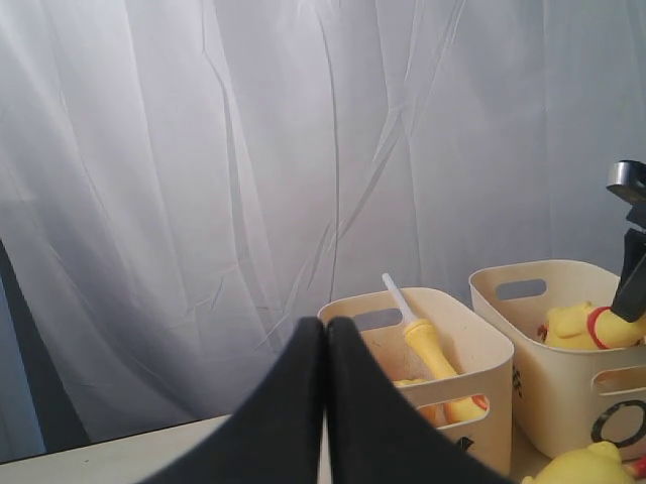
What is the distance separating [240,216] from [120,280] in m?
0.233

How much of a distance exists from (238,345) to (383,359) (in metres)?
0.293

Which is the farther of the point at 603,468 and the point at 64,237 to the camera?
the point at 64,237

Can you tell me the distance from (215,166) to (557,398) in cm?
57.2

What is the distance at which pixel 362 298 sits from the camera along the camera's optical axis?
27.71 inches

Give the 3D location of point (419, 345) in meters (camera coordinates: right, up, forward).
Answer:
(0.123, -0.159, 0.629)

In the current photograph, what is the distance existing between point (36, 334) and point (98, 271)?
201 mm

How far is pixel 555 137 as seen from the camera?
872 mm

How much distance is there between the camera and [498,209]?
0.885m

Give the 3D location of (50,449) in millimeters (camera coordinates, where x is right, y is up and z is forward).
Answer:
(-554, -470, 1025)

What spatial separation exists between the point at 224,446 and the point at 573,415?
21.82 inches

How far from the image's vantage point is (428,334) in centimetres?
63.3

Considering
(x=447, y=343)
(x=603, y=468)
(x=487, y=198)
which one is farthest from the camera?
(x=487, y=198)

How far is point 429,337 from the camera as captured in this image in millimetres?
631

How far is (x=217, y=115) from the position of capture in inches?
30.99

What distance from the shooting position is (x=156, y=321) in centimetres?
87.2

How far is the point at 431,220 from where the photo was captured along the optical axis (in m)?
0.873

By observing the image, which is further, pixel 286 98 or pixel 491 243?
pixel 491 243

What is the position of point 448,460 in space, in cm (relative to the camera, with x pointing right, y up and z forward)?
(1.6, -3.1, 6.4)

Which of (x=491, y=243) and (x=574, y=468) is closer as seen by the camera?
(x=574, y=468)

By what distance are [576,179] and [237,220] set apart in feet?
1.975

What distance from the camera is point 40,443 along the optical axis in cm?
103.5

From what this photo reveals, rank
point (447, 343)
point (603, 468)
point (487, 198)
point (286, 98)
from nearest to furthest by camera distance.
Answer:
point (603, 468)
point (447, 343)
point (286, 98)
point (487, 198)
